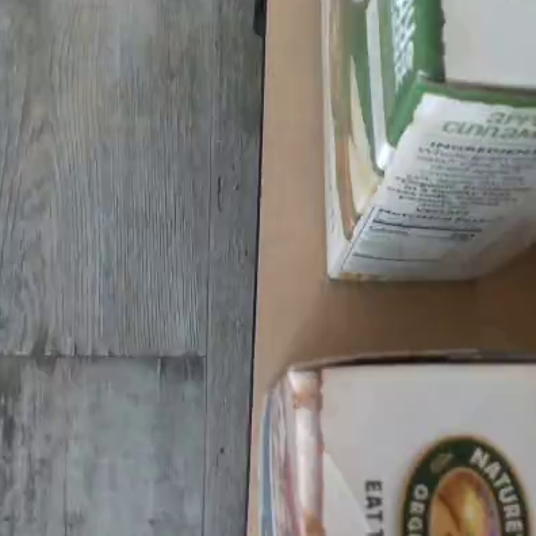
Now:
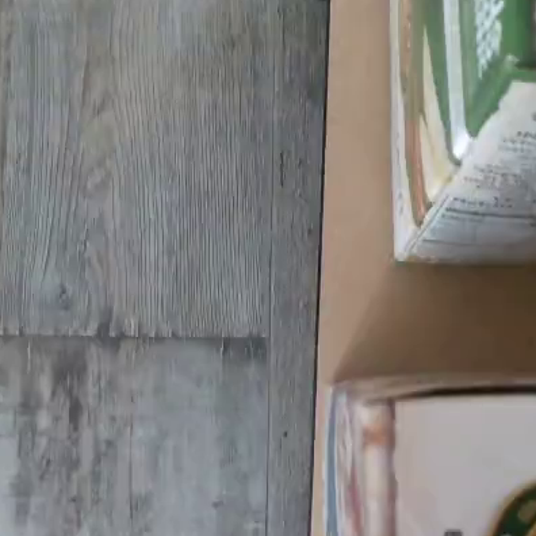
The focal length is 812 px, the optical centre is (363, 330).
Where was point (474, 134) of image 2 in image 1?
[394, 144]
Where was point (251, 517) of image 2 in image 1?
[187, 533]
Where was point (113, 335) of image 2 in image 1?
[48, 354]
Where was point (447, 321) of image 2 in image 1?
[378, 335]
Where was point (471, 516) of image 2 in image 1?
[389, 468]
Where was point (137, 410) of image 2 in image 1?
[72, 429]
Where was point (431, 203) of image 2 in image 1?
[359, 215]
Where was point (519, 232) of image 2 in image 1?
[441, 245]
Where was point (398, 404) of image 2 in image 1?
[324, 371]
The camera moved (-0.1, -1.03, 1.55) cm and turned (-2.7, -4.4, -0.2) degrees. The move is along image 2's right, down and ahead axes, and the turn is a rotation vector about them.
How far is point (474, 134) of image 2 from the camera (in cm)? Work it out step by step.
In image 1: (394, 144)
Lens distortion: small
With the camera's turn undone = (394, 144) rotated by (2.7, 4.4, 0.2) degrees = (458, 102)
Disparity in y = 102 - 134 = -32 px
Pixels from centre = 102 - 330 = -228 px
Depth = (focal length * move down - pixels from centre * move ahead) / disparity = (812 * (-1.03) - (-228) * 1.55) / (-32) = (-836.36 - (-353.4)) / (-32) = -482.96 / (-32) = 15.1 cm
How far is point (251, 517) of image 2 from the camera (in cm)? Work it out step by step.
In image 1: (187, 533)
Lens distortion: small
With the camera's turn undone = (187, 533) rotated by (2.7, 4.4, 0.2) degrees = (252, 490)
Disparity in y = 490 - 517 = -27 px
Pixels from centre = 490 - 330 = 160 px
Depth = (focal length * move down - pixels from centre * move ahead) / disparity = (812 * (-1.03) - 160 * 1.55) / (-27) = (-836.36 - 248) / (-27) = -1084.36 / (-27) = 40.2 cm
